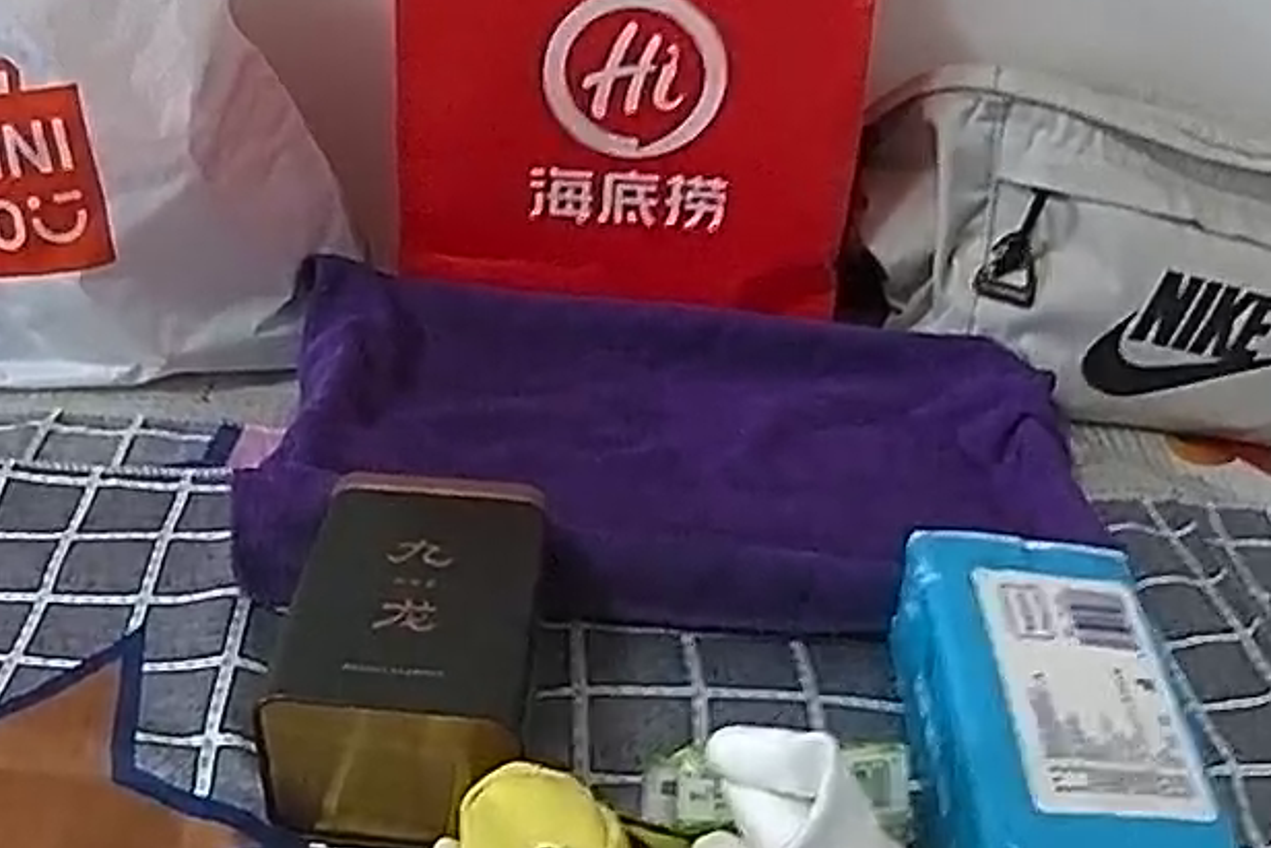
Input: If this photo were printed and then turned round through a full circle, which side would the blue tissue pack be on, right or left?
Output: right
Input: Which side edge of the image, right or left, would the dark tin located at 411,648 reach if pushed sideways along the longest route out?
Output: right
Input: If the robot grabbed the blue tissue pack when it meant to grab the yellow pouch, did it err to the left or right?
Output: right
